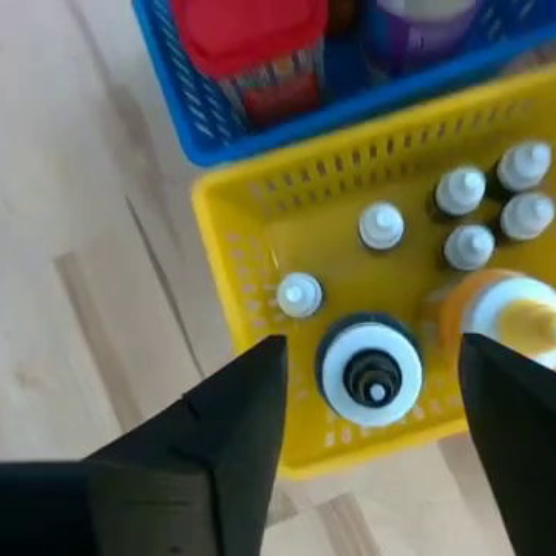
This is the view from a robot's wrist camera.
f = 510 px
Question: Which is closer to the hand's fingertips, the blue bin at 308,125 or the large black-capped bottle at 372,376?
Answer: The large black-capped bottle

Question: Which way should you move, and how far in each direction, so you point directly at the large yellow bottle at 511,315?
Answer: Right by 3.5 centimeters, up by 0.0 centimeters

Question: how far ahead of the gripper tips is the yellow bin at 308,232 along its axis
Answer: ~12.9 centimeters

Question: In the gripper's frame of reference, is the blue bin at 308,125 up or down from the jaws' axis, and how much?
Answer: Up by 4.3 centimeters

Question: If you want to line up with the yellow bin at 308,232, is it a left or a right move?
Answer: Left

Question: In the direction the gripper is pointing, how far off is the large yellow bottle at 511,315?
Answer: ~2.2 centimeters

